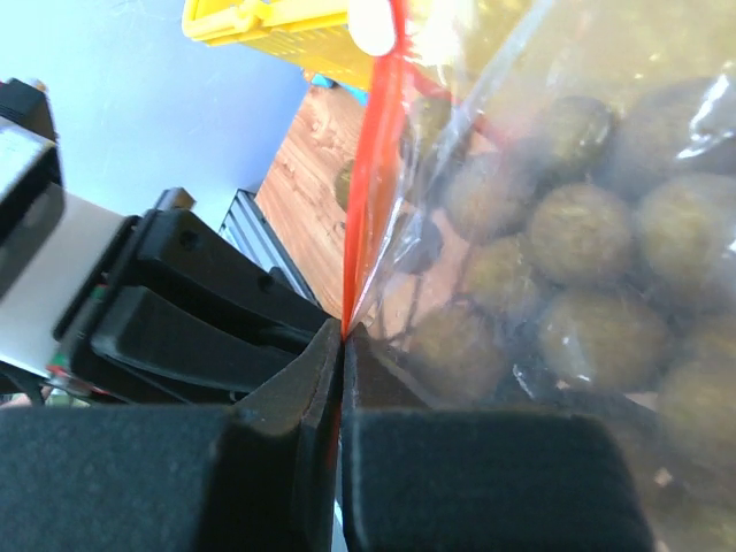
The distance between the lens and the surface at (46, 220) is 5.1 in.
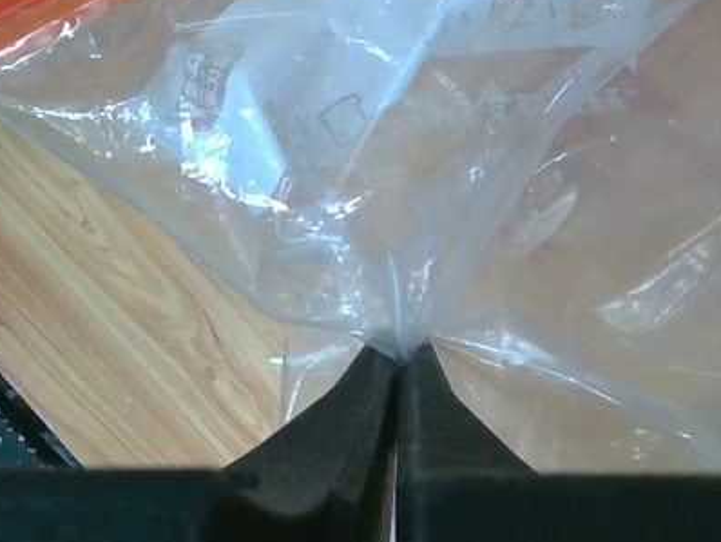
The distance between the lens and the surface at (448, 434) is 3.6 in.
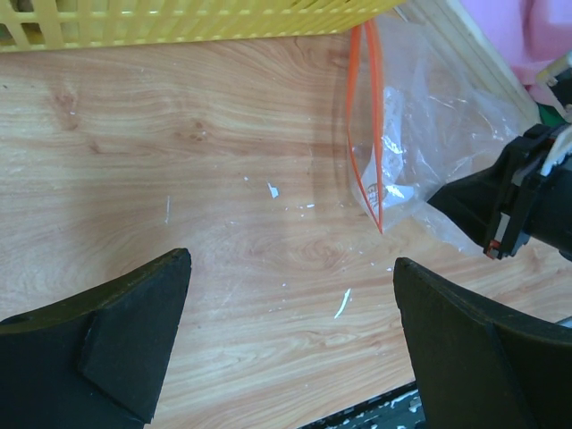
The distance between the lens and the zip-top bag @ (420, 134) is 16.0 in.
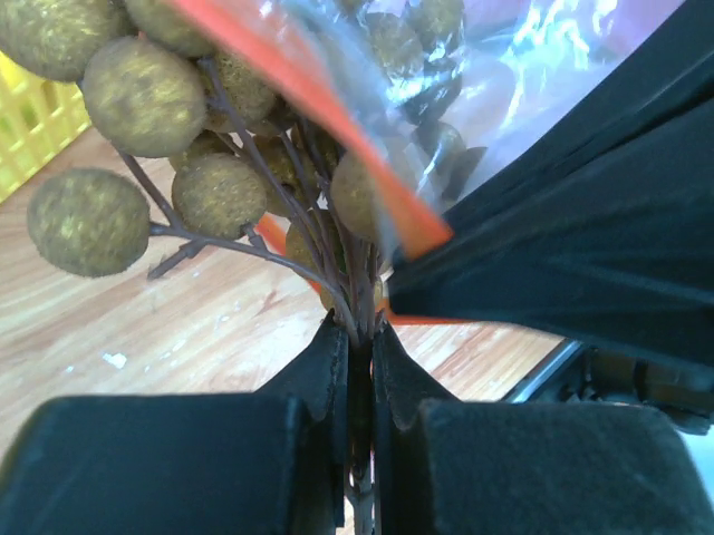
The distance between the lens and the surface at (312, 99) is 3.0 in.
